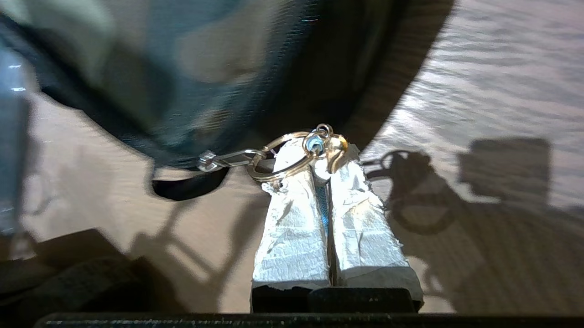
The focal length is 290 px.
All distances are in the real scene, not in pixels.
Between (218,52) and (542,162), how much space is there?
0.842 ft

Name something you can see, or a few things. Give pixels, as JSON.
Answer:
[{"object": "zipper ring", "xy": [278, 159]}]

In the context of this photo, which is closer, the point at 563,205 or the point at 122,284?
the point at 563,205

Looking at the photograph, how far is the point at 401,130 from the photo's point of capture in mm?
266

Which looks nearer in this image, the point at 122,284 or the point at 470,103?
the point at 470,103

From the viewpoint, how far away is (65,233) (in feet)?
1.627

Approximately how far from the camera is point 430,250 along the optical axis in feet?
0.877

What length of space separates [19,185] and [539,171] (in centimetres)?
78.2

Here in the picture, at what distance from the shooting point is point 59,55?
0.598 ft

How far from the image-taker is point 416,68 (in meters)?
0.257

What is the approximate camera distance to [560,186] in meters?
0.228

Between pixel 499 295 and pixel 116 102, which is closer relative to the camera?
pixel 116 102

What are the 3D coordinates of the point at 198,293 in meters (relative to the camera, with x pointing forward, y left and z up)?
(0.380, 0.123, -0.167)

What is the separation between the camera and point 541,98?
0.230m

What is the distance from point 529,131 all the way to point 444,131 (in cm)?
6.2

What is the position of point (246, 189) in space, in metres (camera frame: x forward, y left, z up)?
(0.344, 0.055, -0.028)

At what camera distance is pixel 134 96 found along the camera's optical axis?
17.1 centimetres

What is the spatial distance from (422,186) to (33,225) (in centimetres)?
66.3
